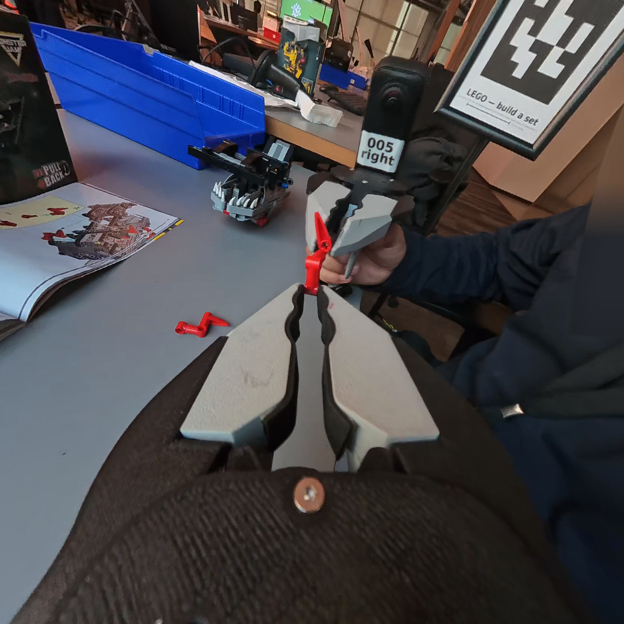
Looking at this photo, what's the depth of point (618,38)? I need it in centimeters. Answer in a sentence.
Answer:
Point (618,38) is at a depth of 46.3 cm.
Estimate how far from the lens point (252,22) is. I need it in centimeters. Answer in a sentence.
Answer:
Point (252,22) lies at roughly 319.4 cm from the camera.
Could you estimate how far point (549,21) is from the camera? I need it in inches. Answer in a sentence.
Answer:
The camera is separated from point (549,21) by 19.2 in.
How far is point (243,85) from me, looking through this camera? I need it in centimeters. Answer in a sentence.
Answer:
Point (243,85) has a depth from the camera of 66.3 cm.
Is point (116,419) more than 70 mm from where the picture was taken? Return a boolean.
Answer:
true
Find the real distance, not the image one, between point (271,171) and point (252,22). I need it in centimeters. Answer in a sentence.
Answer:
The estimated distance from point (252,22) to point (271,171) is 446.9 cm.
